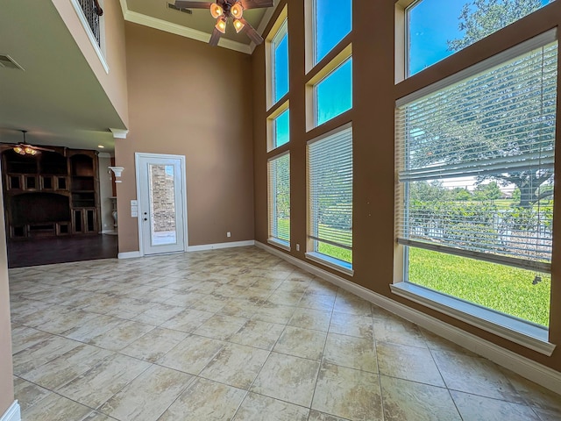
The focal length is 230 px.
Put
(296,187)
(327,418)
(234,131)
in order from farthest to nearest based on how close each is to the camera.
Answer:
(234,131) > (296,187) > (327,418)

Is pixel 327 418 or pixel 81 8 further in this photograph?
pixel 81 8

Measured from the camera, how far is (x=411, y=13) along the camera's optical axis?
2377 millimetres

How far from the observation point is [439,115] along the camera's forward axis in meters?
2.10

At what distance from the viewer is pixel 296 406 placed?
138cm

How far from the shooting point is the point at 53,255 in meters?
5.35

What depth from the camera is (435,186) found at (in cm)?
219

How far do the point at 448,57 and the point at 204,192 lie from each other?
5.11m

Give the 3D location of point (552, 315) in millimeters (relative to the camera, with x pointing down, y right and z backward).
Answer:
(673, 1748, -1502)

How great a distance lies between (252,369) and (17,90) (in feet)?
16.5

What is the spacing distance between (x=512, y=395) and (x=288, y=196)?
3732mm

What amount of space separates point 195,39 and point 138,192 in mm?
3810

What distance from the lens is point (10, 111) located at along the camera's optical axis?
443 centimetres

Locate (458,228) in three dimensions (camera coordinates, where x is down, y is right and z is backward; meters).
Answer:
(0.15, 1.53, -2.01)

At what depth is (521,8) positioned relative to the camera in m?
1.63

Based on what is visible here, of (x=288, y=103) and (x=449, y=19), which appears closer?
(x=449, y=19)

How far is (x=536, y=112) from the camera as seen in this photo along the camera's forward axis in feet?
5.13

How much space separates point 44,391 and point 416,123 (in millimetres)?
3597

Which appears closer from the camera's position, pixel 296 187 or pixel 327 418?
pixel 327 418

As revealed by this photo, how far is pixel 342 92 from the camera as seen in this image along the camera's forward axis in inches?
129

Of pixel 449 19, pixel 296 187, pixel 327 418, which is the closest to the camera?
pixel 327 418

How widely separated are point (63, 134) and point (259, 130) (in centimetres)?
533

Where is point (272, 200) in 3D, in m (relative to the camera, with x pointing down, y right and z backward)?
(-0.23, -0.19, -5.43)
